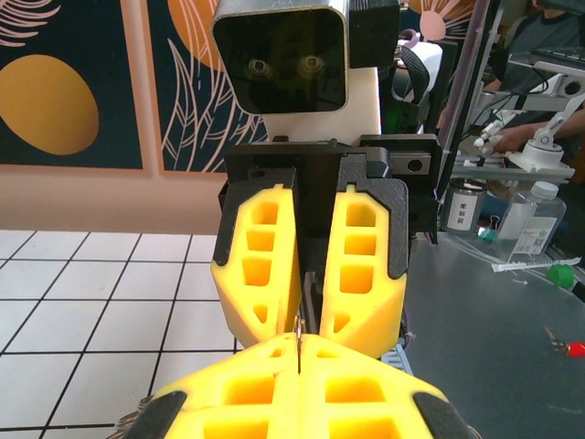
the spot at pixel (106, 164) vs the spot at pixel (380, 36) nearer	The spot at pixel (380, 36)
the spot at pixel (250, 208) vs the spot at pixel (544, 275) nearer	The spot at pixel (250, 208)
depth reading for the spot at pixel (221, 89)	0.67 meters
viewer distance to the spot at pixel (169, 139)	0.71 meters
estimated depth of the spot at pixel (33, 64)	0.63 meters
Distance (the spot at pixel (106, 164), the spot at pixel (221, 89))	0.28 meters
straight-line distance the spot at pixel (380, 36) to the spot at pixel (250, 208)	0.07 meters
